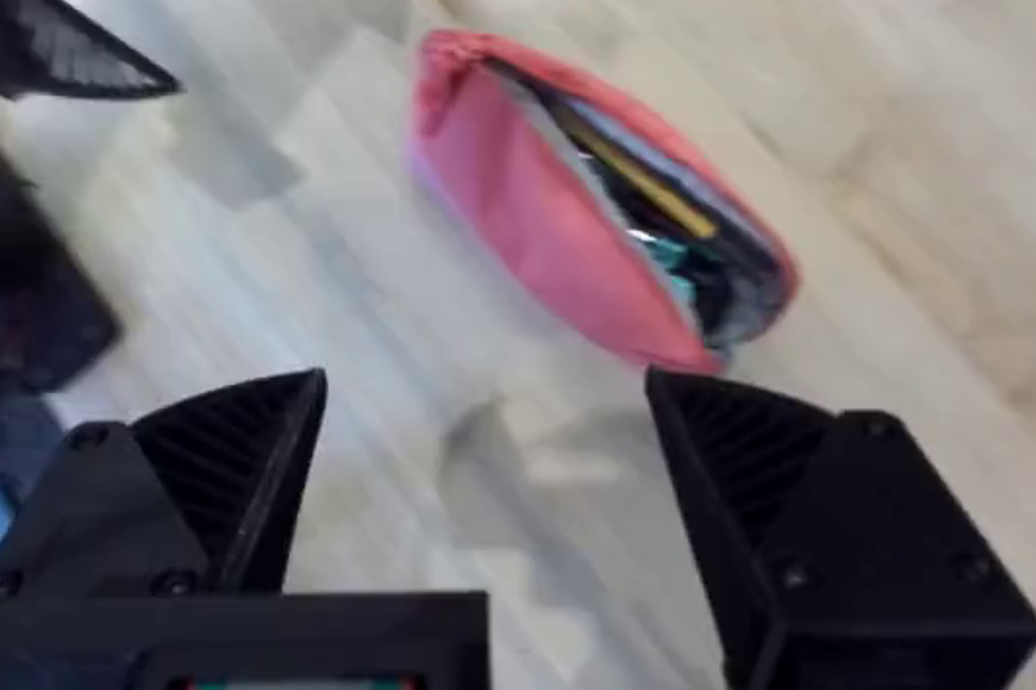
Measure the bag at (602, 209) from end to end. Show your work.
True size ≈ 21.9 cm
Opposite edges: (428, 35), (736, 343)
Size in pixels = √((736 - 428)² + (343 - 35)²) = 436 px
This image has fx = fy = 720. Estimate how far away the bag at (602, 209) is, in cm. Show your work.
Distance = focal length × true size / size in pixels = 720 × 21.9 / 436 = 36.2 cm
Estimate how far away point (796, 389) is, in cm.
39.2
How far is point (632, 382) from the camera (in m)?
0.405
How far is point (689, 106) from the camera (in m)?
0.412
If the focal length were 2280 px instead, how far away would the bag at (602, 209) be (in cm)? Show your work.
Distance = focal length × true size / size in pixels = 2280 × 21.9 / 436 = 114.5 cm
